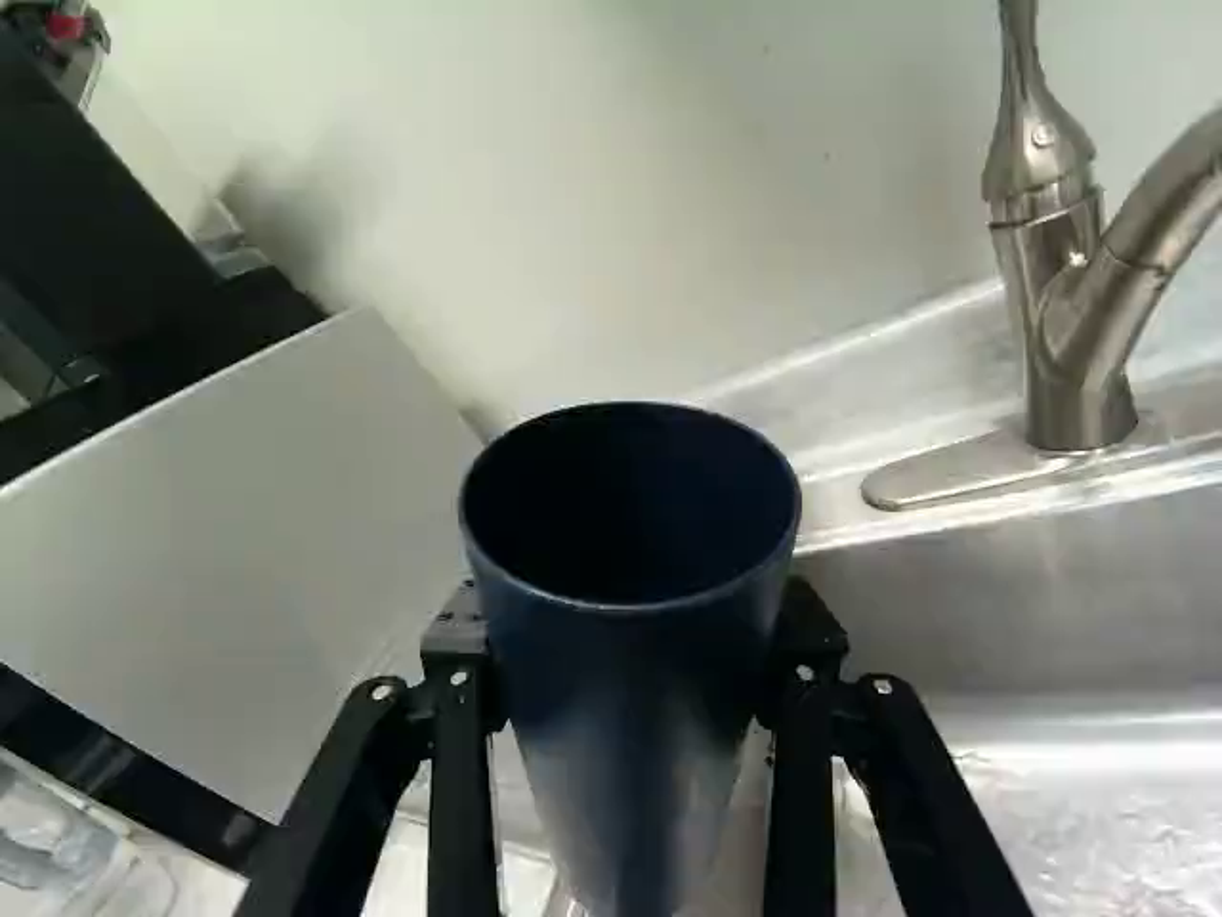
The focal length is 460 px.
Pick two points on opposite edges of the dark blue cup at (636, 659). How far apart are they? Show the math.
True span: about 6.4 cm
Endpoints: (488, 624), (757, 689)
Span in pixels = sqrt((757 - 488)^2 + (689 - 624)^2) = 277 px
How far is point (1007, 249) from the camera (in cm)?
23.9
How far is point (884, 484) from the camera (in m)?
0.35
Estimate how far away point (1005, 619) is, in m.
0.32
